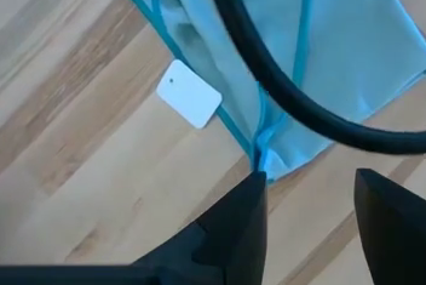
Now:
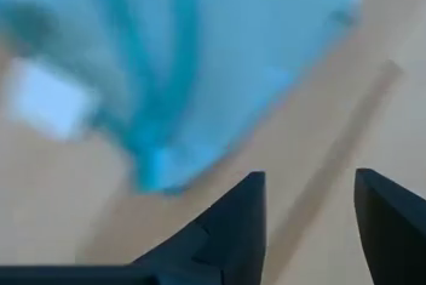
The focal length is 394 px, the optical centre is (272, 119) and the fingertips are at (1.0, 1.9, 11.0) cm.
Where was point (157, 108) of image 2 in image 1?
[268, 114]
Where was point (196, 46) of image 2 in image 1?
[305, 71]
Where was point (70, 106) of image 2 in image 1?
[204, 99]
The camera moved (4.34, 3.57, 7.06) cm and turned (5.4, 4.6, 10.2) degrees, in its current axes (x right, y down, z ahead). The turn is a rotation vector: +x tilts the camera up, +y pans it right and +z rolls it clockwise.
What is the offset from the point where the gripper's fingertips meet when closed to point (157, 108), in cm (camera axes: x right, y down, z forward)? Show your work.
In image 1: (268, 114)
Lens distortion: small
Corrected for the turn = (268, 114) rotated by (-5.4, -4.6, -10.2) degrees = (239, 155)
Parallax in x = 239 - 157 = 82 px
Pixels from centre = 239 - 272 = -33 px
Depth = (focal length × move right - pixels from centre × move ahead) / parallax = (394 × 4.34 - (-33) × 7.06) / 82 = (1709.96 - (-232.98)) / 82 = 1942.94 / 82 = 23.7 cm
Right of the camera = (x - centre x) × depth / focal length = (157 - 272) × 23.7 / 394 = -6.9 cm
Down from the camera = (y - centre y) × depth / focal length = (108 - 119) × 23.7 / 394 = -0.7 cm
From the fingertips = (right, down, depth) - fingertips = (-6.9, -0.7, 23.7) - (1.0, 1.9, 11.0) = (-7.9, -2.6, 12.7) cm
If I closed now, would that point be between the fingertips? no
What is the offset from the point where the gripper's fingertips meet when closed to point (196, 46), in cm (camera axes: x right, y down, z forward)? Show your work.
In image 1: (305, 71)
Lens distortion: small
Corrected for the turn = (305, 71) rotated by (-5.4, -4.6, -10.2) degrees = (268, 106)
Parallax in x = 268 - 196 = 72 px
Pixels from centre = 268 - 272 = -4 px
Depth = (focal length × move right - pixels from centre × move ahead) / parallax = (394 × 4.34 - (-4) × 7.06) / 72 = (1709.96 - (-28.24)) / 72 = 1738.2 / 72 = 24.1 cm
Right of the camera = (x - centre x) × depth / focal length = (196 - 272) × 24.1 / 394 = -4.6 cm
Down from the camera = (y - centre y) × depth / focal length = (46 - 119) × 24.1 / 394 = -4.5 cm
From the fingertips = (right, down, depth) - fingertips = (-4.6, -4.5, 24.1) - (1.0, 1.9, 11.0) = (-5.6, -6.4, 13.1) cm
If I closed now, would that point be between the fingertips? no
